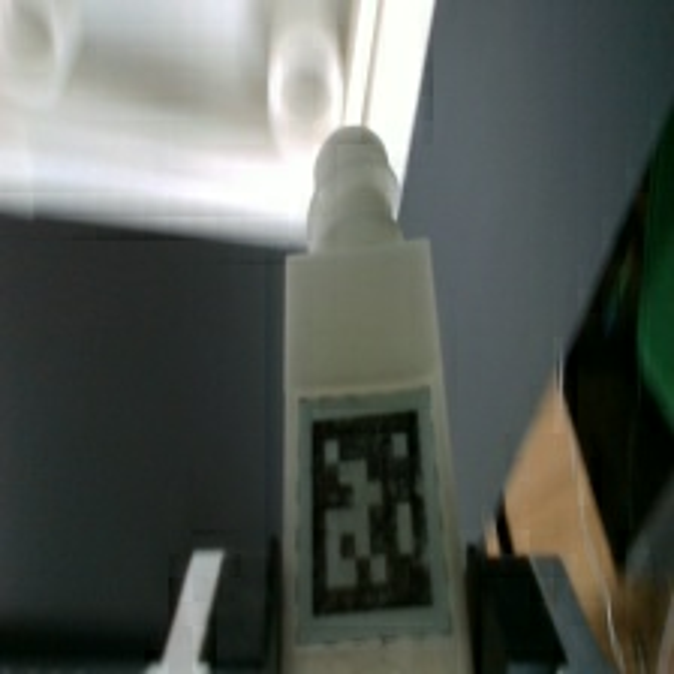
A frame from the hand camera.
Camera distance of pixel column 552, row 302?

About 30.0cm

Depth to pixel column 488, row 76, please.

About 23.8cm

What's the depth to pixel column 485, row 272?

About 28.7cm

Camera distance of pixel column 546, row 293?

About 29.7cm

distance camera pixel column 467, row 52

About 23.2cm

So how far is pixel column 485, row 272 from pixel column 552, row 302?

About 4.9cm

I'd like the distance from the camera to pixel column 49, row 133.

About 22.3cm

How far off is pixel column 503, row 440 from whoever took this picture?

About 35.1cm

